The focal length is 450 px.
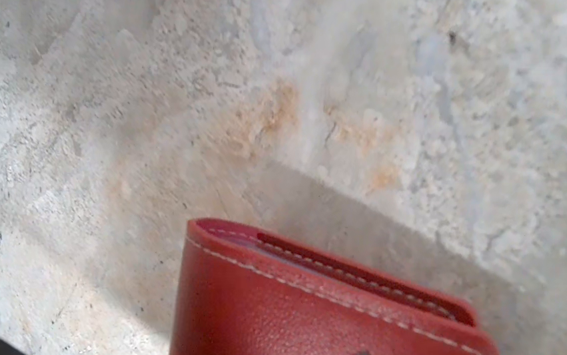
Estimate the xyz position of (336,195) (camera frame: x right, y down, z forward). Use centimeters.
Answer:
(1.3, 0.5, 11.0)

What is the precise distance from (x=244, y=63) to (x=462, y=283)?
80 mm

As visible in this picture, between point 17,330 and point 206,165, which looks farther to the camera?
point 17,330

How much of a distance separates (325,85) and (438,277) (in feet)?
0.167

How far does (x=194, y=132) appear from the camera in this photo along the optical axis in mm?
144

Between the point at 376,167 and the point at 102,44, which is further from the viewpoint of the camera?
the point at 102,44

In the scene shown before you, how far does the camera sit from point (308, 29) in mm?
118

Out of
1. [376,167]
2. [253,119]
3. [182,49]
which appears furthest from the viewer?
[182,49]

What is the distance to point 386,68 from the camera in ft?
0.339

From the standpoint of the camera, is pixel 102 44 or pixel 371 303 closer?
pixel 371 303

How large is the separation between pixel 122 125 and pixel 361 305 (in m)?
0.119

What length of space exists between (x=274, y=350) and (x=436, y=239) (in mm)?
40

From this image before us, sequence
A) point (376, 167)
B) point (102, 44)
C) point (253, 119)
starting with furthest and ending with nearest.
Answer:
point (102, 44)
point (253, 119)
point (376, 167)

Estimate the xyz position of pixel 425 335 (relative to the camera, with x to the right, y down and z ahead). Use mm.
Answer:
(25, 26, 75)

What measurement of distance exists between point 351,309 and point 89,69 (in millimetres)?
144

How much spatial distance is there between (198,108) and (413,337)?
9.4 cm

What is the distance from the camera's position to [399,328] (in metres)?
0.077

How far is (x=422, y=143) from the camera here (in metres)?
0.097

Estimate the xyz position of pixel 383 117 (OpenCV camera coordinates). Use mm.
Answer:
(23, -12, 103)

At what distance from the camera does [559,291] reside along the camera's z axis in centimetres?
7.7

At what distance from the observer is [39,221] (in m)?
0.210

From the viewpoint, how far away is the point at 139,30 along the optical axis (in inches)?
6.39

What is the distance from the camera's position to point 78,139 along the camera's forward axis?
0.617ft
